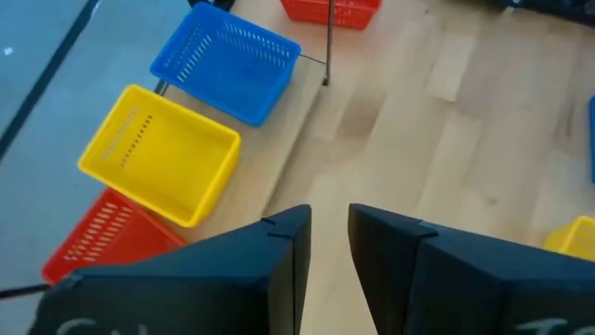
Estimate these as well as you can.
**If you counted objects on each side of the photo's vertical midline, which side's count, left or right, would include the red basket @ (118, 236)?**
left

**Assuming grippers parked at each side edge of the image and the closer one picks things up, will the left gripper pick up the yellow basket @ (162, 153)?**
yes

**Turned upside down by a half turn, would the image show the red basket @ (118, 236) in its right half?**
yes

